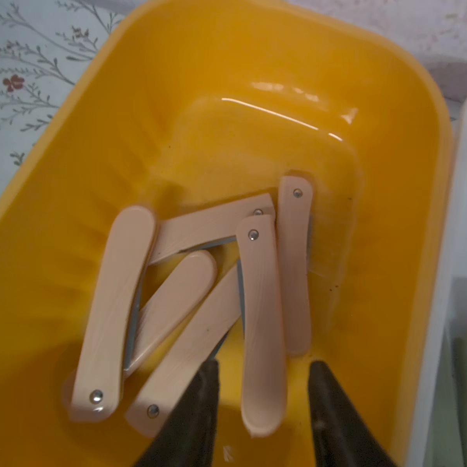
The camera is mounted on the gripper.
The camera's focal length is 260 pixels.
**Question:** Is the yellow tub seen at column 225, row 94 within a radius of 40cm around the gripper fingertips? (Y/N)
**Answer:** Y.

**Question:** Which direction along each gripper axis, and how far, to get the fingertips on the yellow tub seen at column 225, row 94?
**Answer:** Left by 2.8cm, up by 8.4cm, forward by 14.6cm.

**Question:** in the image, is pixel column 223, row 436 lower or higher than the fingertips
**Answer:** Lower.

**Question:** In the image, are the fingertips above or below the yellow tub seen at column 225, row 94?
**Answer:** Below.

